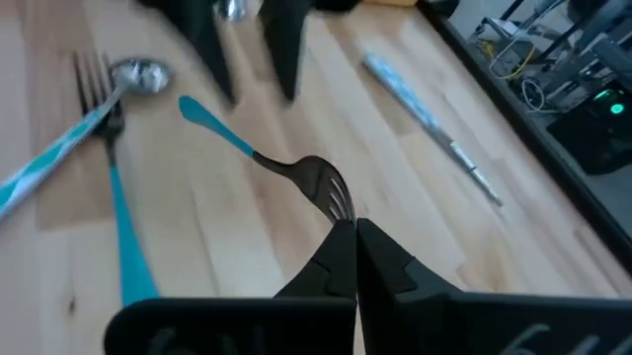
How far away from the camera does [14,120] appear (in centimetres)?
21.2

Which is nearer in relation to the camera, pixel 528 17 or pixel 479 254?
pixel 479 254

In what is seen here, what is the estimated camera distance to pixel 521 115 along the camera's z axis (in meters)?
0.46

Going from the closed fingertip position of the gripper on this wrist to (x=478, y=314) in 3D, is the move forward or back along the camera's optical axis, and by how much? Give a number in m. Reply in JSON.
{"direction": "back", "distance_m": 0.074}

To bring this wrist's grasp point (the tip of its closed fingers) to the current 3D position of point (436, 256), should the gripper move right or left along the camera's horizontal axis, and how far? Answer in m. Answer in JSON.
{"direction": "right", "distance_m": 0.094}

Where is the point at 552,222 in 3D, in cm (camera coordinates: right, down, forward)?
(28.0, 5.2, 38.3)

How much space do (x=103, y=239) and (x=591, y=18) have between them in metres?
2.94

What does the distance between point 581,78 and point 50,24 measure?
2896 mm

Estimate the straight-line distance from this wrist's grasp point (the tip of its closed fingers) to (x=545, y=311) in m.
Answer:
0.08

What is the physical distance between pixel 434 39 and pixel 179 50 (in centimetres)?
41.7

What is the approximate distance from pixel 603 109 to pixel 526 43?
0.76 metres

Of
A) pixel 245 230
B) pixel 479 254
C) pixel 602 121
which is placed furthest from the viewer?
pixel 602 121

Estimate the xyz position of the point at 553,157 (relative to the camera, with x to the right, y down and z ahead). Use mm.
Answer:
(316, -30, 430)

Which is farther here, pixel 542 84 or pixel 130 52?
pixel 542 84

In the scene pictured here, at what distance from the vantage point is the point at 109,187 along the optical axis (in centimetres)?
21.2

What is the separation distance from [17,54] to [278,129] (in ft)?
0.67

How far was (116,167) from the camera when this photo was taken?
0.22 metres

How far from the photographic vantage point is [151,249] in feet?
0.66

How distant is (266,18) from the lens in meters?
0.19

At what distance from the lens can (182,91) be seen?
27.8cm

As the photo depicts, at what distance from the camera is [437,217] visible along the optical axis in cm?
31.6

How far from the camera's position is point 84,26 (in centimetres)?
27.5

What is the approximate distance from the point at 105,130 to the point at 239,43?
6.70 inches

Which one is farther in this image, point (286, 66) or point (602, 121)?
point (602, 121)

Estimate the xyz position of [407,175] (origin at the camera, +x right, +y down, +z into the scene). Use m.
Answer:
(0.090, -0.004, 0.332)

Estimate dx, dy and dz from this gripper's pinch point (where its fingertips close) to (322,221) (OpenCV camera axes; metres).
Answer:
(-0.009, 0.016, 0.153)

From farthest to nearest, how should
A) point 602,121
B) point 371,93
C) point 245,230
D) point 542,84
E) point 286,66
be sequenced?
point 542,84, point 602,121, point 371,93, point 245,230, point 286,66
